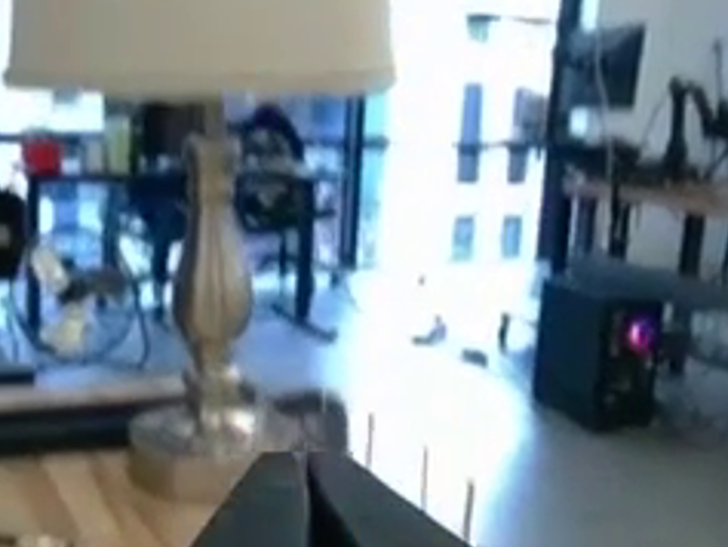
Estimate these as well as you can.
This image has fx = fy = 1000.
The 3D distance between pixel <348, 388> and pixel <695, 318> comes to 1.31 m.
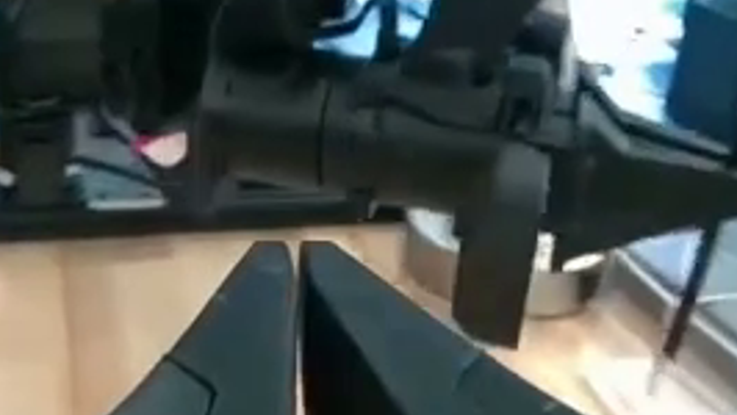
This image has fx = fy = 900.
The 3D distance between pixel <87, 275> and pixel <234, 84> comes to 0.26 m.
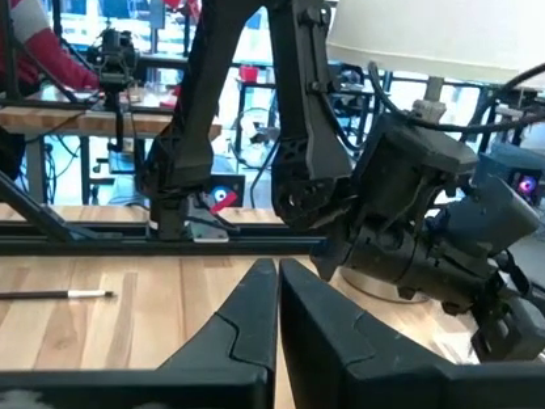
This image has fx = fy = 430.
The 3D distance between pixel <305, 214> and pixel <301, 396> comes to 0.29 m.
